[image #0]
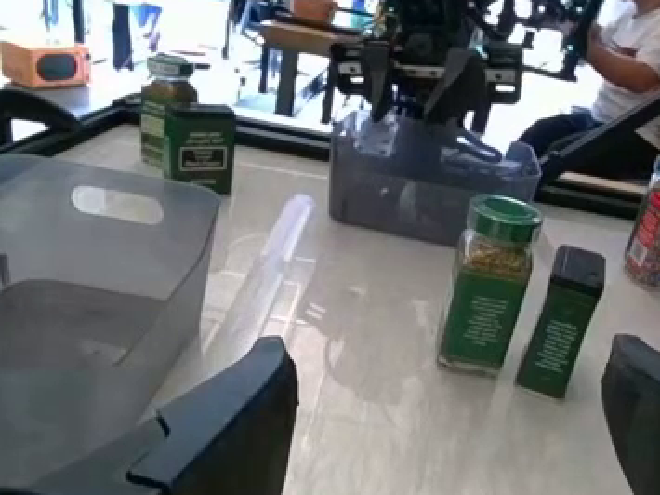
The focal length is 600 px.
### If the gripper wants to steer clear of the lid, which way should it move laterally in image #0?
left

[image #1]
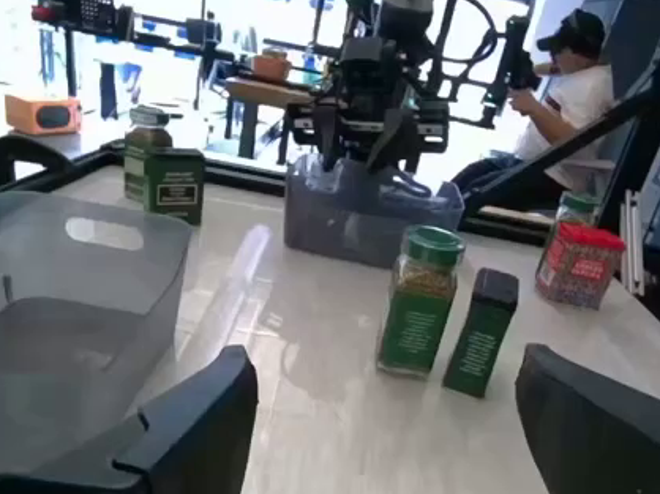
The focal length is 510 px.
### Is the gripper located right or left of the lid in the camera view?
left

